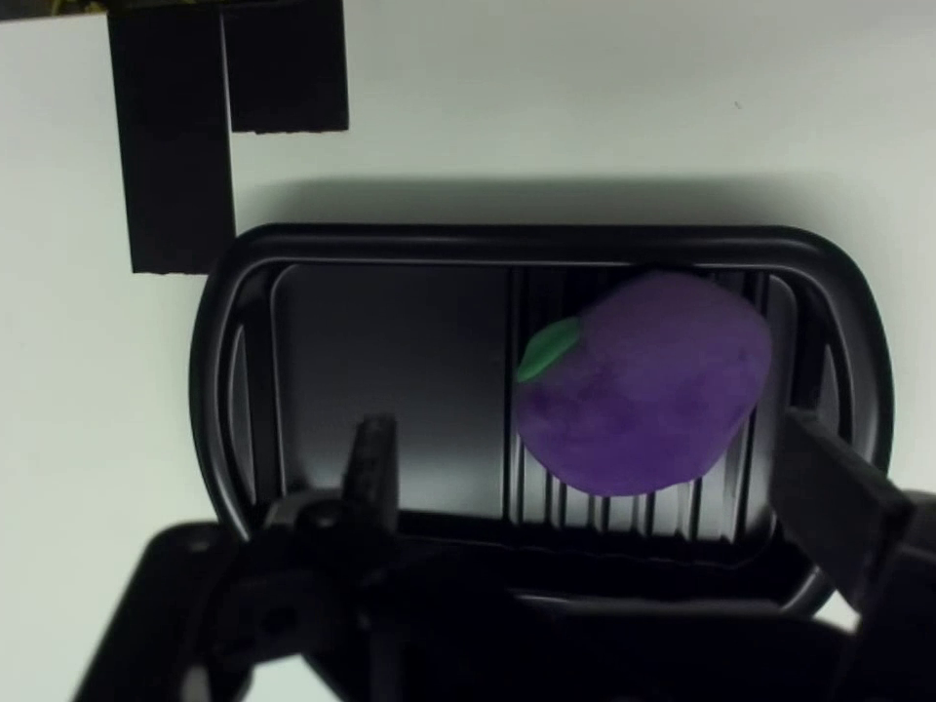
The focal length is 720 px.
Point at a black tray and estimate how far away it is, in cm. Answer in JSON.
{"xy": [366, 320], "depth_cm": 30.1}
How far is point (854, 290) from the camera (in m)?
0.23
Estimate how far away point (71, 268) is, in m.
0.32
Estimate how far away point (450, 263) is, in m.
0.27
